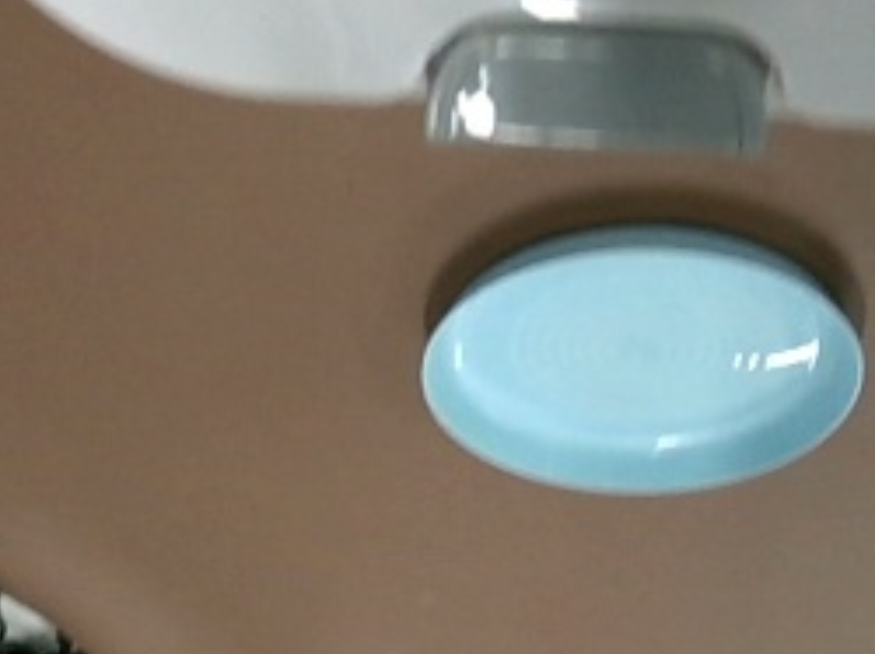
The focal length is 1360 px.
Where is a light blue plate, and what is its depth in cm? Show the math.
Pixel: (638, 354)
Endpoints: (425, 360), (862, 360)
Size in pixels = 862 − 425 = 437 px
True size ≈ 18.5 cm
Distance = focal length × true size ÷ size in pixels = 1360 × 18.5 ÷ 437 = 57.6 cm
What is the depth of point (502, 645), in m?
0.88
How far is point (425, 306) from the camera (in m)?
0.58
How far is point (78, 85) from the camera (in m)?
0.48
